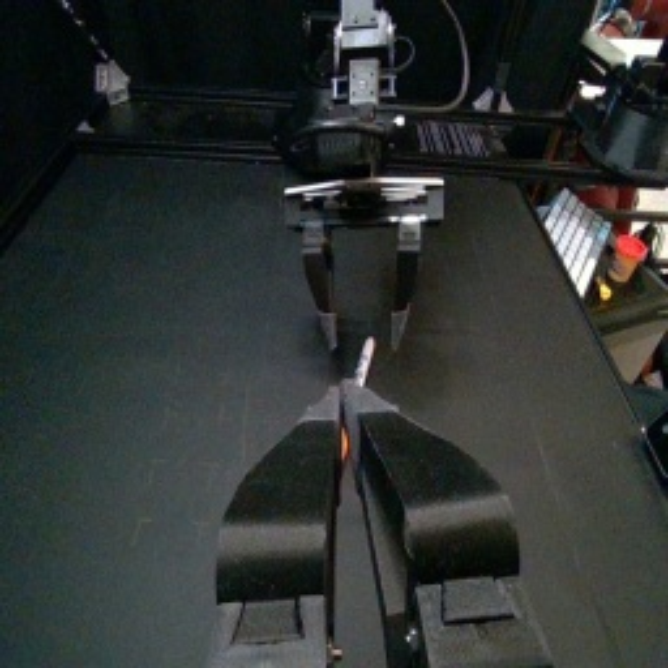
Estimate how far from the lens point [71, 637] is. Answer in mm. About 287 mm.
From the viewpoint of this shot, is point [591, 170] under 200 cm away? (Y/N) Y
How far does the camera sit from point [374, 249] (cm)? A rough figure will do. That's 57 cm.
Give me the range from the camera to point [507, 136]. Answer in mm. Depth: 870 mm.
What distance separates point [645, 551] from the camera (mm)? Point [645, 551] sits about 349 mm away.
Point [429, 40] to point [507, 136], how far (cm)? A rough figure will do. I'd say 23 cm.
